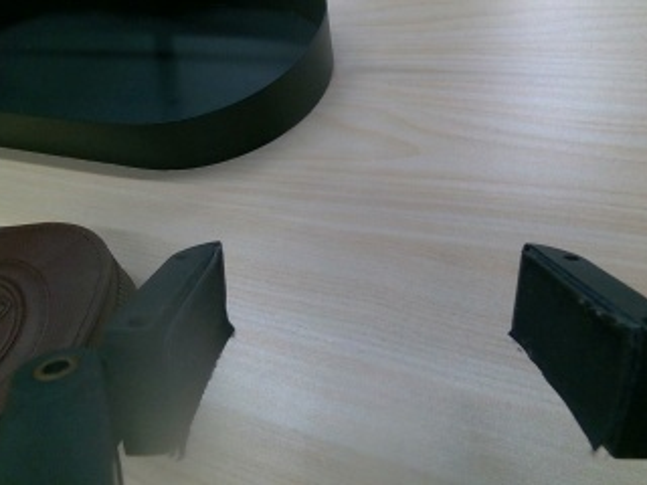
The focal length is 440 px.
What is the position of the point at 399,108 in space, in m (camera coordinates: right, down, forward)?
(0.039, -0.069, 0.225)

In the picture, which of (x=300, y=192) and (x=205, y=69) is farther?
(x=205, y=69)

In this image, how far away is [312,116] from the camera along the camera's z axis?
0.23 meters

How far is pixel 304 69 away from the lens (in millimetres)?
214

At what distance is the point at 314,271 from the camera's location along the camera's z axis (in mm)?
176

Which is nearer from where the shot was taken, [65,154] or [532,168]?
[532,168]

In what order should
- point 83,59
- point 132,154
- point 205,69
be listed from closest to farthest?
point 132,154
point 205,69
point 83,59

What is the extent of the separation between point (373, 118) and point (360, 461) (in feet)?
0.52

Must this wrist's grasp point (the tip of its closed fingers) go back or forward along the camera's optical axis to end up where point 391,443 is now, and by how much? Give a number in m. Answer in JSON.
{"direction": "forward", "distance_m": 0.024}

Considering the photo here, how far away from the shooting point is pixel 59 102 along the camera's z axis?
10.54 inches

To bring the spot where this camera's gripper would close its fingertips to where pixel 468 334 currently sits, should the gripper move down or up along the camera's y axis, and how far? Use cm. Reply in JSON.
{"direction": "down", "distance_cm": 2.6}

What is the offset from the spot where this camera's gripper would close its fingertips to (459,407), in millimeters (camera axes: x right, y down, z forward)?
(33, 46, 27)

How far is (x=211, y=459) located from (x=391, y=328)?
74 millimetres

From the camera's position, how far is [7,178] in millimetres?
234

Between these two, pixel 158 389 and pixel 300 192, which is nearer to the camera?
pixel 158 389

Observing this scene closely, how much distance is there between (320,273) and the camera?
0.17 metres

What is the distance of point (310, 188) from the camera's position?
20.1 cm

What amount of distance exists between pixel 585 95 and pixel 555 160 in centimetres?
4.8

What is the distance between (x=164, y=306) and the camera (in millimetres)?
73

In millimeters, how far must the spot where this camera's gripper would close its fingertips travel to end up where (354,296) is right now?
57

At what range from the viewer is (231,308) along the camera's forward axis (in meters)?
0.17

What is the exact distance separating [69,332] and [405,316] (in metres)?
0.11

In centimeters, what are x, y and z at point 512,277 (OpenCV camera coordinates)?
(7.1, 1.3, 16.3)

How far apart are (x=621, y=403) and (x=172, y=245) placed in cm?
17.0

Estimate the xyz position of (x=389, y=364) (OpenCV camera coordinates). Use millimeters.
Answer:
(23, 42, 151)

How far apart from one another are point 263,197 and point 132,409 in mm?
141

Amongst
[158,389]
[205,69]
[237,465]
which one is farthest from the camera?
[205,69]
